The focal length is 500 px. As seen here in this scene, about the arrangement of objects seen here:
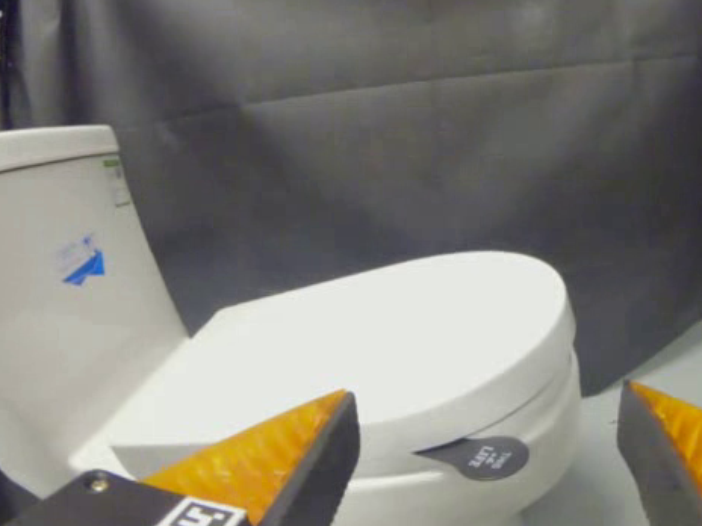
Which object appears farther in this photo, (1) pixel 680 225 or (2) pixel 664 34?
(1) pixel 680 225

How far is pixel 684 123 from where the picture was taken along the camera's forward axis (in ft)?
2.249

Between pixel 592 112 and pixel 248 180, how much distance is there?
1.940 feet

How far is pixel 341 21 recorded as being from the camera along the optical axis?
0.716 m

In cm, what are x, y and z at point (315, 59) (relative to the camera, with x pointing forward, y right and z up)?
(74.1, -7.4, 36.8)

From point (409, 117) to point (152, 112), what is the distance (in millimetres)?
470

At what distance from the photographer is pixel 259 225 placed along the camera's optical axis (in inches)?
33.86

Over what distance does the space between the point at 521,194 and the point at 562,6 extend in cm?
37.5

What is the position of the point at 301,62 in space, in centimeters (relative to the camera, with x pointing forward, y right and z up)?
(74.5, -9.6, 36.3)

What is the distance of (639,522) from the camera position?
498 mm

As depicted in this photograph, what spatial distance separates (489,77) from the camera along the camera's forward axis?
71.2 cm

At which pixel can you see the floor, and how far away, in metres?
[692, 358], 0.869 metres

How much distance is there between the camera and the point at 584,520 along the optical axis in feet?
1.768

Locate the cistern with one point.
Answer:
(11, 283)

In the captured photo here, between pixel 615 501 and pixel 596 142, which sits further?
pixel 596 142

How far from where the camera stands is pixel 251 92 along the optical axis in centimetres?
77.5

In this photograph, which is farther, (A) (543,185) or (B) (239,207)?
(B) (239,207)

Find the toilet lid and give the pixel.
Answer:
(404, 351)

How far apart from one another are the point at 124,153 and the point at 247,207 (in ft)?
0.917

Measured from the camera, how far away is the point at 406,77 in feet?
2.403
